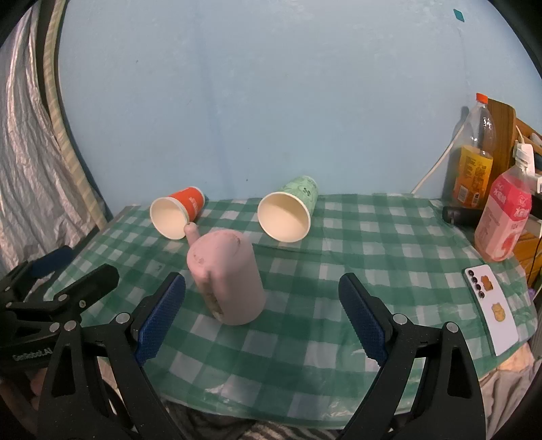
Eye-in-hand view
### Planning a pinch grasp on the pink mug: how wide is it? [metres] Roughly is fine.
My estimate is 0.06 metres.

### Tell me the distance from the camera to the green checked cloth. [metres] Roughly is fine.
I'd estimate 0.17 metres.

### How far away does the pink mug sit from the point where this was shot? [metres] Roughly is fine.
The pink mug sits about 0.18 metres away.

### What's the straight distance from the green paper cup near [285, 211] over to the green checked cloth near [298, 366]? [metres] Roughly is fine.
Close to 0.26 metres.

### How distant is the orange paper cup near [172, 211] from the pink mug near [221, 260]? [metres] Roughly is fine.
It comes to 0.27 metres.

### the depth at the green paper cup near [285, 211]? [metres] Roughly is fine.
I'd say 0.37 metres.

